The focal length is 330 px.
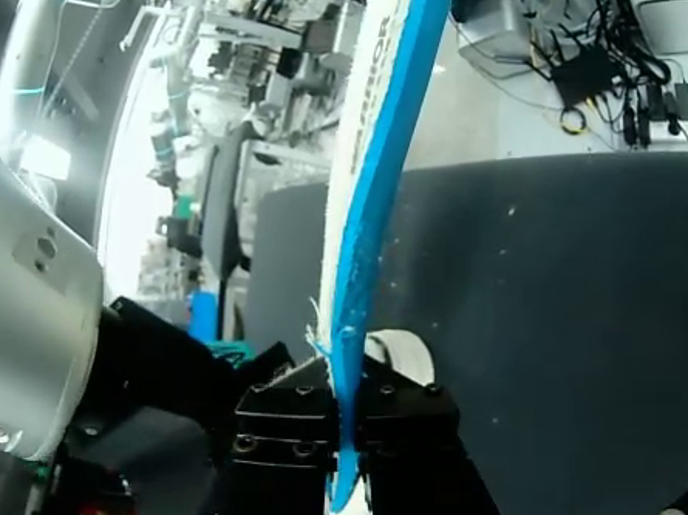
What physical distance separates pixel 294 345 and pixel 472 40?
911 mm

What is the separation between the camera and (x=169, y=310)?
187.2 centimetres

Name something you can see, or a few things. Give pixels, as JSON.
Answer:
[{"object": "insole", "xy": [382, 139]}]

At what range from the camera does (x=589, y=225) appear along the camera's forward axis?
0.151 meters

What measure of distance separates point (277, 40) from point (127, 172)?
3.800 meters

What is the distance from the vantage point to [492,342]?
206 millimetres

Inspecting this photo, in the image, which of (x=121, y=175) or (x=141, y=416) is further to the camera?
(x=121, y=175)

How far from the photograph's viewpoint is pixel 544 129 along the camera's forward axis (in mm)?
770

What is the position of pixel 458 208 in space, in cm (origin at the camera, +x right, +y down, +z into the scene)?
(9.1, -3.9, 24.7)

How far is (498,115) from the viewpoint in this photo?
0.927m

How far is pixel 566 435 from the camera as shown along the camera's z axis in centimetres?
14.2

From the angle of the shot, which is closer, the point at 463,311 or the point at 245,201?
the point at 463,311

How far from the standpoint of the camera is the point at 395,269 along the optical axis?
1.016 feet

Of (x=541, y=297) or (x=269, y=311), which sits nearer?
(x=541, y=297)

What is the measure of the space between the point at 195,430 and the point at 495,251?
0.210 m

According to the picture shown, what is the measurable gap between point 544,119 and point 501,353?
0.878m

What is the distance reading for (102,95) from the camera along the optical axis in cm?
346.7

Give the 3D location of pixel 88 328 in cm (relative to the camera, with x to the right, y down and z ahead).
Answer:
(-7.9, 2.3, 7.7)
